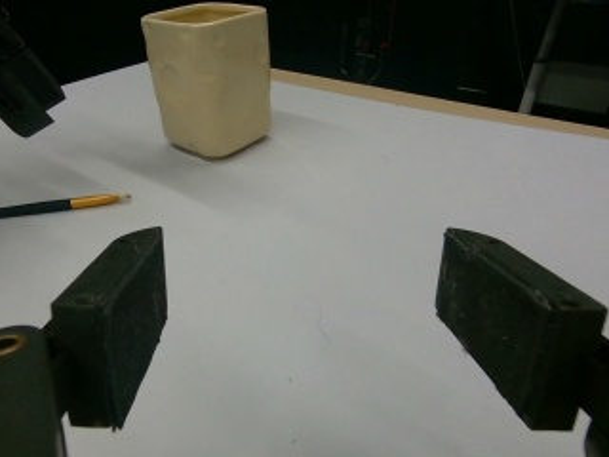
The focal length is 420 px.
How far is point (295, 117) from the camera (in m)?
0.425
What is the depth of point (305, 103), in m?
0.454
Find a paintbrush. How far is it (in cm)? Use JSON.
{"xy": [19, 208], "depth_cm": 29.8}
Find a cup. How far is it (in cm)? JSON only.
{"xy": [210, 77], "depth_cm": 30.6}
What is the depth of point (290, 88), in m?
0.501
